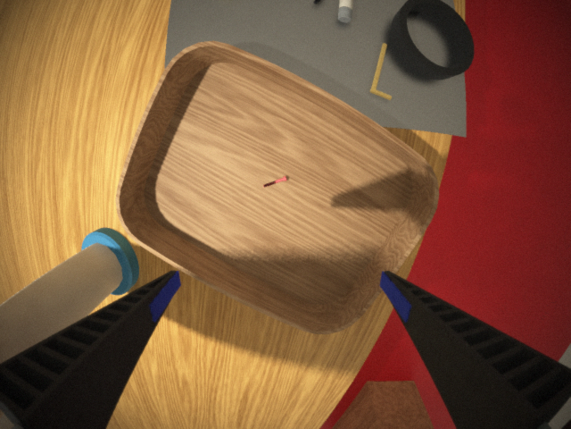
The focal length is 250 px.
depth to the tray at (x=282, y=229): 25.6 centimetres
the spot at (x=69, y=121) z-depth: 23.1 centimetres
the spot at (x=522, y=300) behind the spot at (x=153, y=148) (depth): 110.6 centimetres
depth at the hex key at (x=377, y=75): 21.0 centimetres
the spot at (x=119, y=154) → the bolt at (x=276, y=181) length: 18.7 centimetres
nearer to lens (the spot at (x=119, y=154) / the spot at (x=285, y=337)): the spot at (x=119, y=154)
